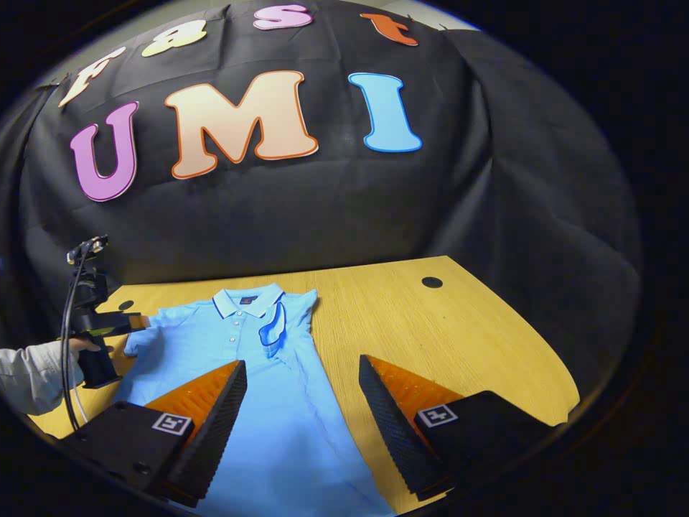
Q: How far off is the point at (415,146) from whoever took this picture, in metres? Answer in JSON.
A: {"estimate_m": 0.529}
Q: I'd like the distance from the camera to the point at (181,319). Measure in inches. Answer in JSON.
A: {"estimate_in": 15.3}
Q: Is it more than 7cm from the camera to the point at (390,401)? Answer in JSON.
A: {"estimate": true}
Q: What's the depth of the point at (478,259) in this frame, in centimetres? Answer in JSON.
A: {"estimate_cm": 78.5}
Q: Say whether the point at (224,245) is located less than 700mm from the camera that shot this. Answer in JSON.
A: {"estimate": true}
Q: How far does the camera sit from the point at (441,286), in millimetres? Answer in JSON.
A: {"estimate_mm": 525}
